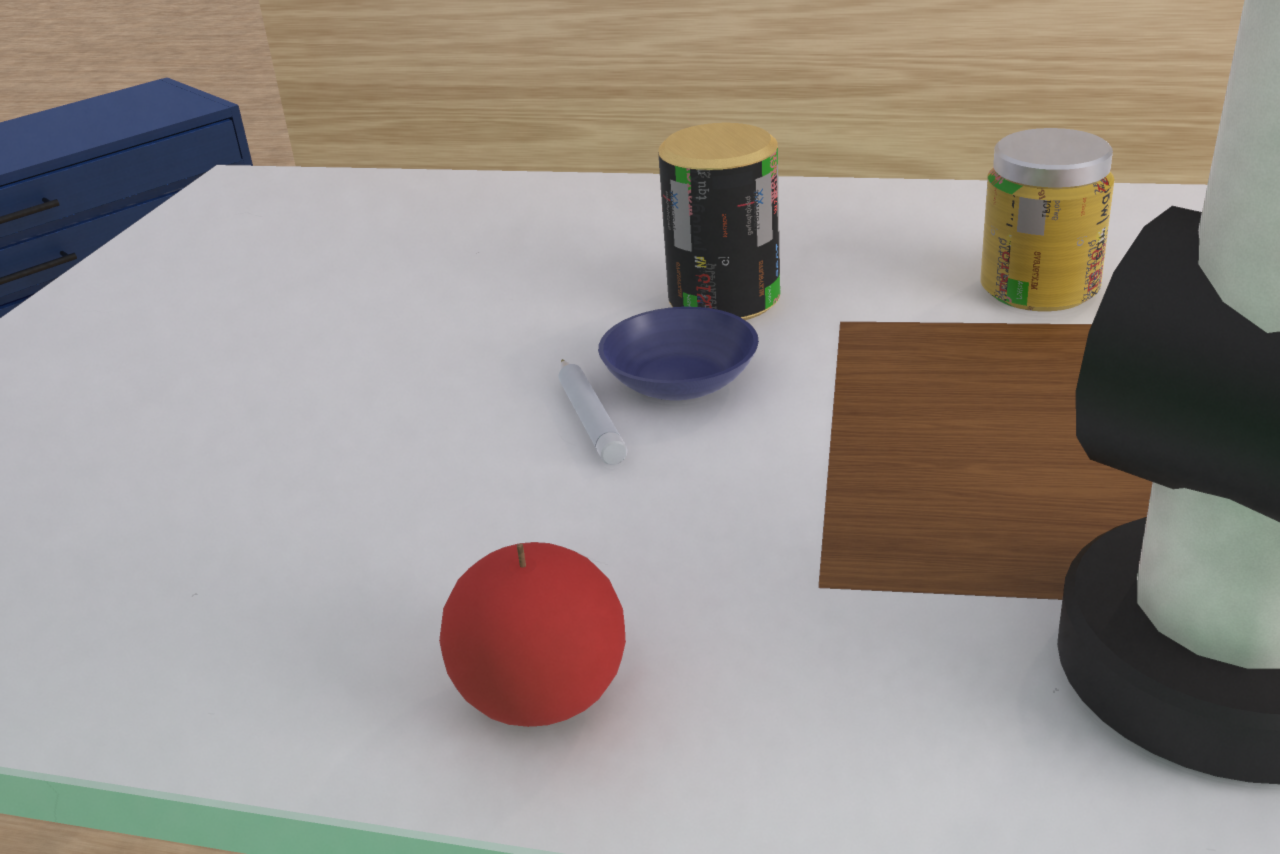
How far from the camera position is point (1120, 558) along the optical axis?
545 mm

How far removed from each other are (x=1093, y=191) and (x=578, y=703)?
1.523 ft

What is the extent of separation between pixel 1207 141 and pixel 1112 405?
29.29 inches

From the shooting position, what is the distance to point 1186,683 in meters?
0.48

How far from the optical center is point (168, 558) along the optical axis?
0.66m

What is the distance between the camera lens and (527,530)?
0.65m

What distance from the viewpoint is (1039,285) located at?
0.80 m

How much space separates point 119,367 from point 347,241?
0.708 feet

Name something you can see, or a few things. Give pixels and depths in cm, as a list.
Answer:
- bowl (678, 351): 79.1 cm
- marker (592, 414): 71.7 cm

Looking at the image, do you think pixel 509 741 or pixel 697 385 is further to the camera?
pixel 697 385

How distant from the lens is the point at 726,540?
0.63 meters

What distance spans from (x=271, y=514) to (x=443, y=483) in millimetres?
91

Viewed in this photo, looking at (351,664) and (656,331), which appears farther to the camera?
(656,331)

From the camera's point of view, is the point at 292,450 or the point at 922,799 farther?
the point at 292,450

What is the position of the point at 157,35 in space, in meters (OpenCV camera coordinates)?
(-1.731, -1.405, 4.644)

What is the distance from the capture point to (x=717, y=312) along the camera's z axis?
0.79m

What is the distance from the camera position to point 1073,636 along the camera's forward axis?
518 mm

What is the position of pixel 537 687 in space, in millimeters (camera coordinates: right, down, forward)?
(-39, 100, 498)
